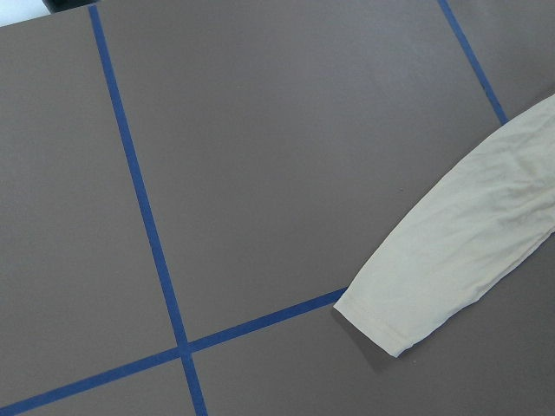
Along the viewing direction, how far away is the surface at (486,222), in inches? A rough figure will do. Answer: Approximately 16 inches
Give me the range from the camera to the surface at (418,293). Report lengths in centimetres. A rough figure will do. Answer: Approximately 39 centimetres
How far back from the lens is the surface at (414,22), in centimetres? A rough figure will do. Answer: Approximately 48 centimetres
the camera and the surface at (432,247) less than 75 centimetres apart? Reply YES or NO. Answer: YES
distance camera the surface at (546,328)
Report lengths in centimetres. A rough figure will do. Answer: Approximately 39 centimetres
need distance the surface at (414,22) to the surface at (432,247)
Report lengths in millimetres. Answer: Approximately 270 millimetres
